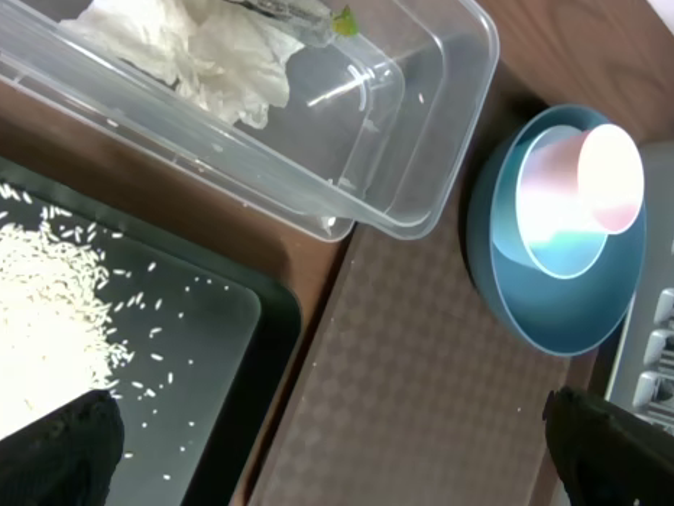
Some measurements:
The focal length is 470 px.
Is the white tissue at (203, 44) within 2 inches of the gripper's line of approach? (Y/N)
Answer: N.
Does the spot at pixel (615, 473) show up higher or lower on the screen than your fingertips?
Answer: Lower.
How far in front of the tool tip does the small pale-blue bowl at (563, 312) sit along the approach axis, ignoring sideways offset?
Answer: Approx. 11 inches.
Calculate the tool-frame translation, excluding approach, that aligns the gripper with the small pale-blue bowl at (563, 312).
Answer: 8 inches right and 6 inches down.
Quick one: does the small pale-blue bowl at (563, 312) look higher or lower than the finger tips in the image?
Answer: Higher.
